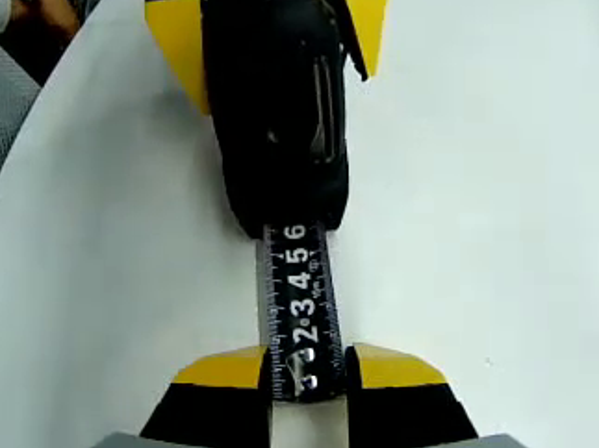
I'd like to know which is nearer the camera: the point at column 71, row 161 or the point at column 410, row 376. the point at column 410, row 376
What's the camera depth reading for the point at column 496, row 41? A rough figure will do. 9 inches
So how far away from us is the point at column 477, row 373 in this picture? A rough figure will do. 5 inches
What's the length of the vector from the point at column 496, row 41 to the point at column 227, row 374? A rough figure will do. 10 inches
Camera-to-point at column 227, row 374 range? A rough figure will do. 3 inches
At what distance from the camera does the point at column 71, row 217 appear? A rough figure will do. 7 inches
